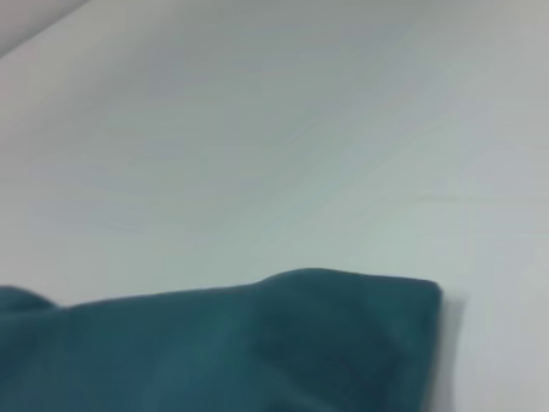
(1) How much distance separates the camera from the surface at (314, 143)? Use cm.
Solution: approximately 50.3 cm
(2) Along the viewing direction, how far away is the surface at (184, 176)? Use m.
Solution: approximately 0.521 m
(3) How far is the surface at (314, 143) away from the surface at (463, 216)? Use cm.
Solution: approximately 15.0 cm
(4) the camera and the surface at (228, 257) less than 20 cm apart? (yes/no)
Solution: no
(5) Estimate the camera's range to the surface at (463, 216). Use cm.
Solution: approximately 38.0 cm
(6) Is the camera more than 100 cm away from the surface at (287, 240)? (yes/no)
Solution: no
